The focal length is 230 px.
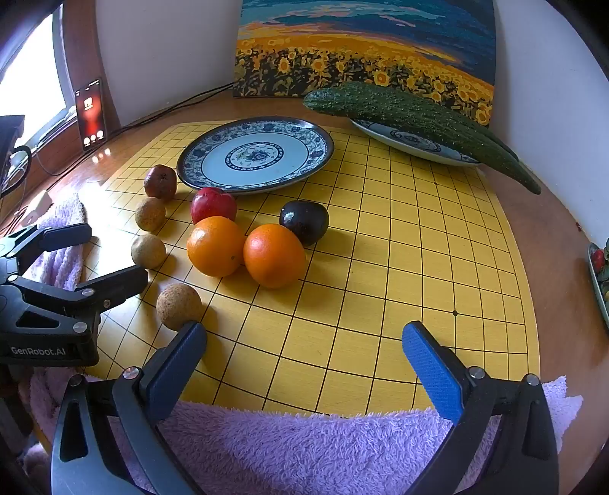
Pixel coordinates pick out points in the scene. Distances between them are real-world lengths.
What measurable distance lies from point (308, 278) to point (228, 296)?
0.05 meters

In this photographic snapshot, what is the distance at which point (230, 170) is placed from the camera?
0.624ft

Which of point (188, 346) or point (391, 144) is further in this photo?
point (391, 144)

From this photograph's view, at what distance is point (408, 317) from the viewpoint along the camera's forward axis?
0.12 m

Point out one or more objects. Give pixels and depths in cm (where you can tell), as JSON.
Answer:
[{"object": "red apple", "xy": [213, 204], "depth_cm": 13.6}, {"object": "lit phone", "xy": [90, 112]}, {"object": "empty blue-and-white plate", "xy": [255, 154], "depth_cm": 20.6}, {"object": "dark plum", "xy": [305, 221], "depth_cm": 12.8}, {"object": "sunflower painting", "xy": [362, 50]}]

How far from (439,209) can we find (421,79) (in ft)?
0.96

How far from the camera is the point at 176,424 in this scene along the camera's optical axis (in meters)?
0.07

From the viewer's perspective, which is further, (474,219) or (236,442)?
(474,219)

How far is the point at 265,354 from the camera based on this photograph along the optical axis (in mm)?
106

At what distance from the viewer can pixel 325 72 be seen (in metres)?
0.31

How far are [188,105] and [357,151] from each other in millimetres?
396

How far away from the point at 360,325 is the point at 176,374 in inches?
3.55

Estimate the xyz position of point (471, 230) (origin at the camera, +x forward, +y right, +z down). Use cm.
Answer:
(15.9, 13.8, -2.1)

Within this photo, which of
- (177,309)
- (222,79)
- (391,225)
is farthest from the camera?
(222,79)

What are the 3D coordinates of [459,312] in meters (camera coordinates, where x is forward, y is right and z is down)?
(0.117, 0.094, 0.035)

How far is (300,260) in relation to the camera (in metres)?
0.12

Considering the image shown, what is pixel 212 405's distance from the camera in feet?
0.29

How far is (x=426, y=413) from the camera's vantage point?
7.9 cm
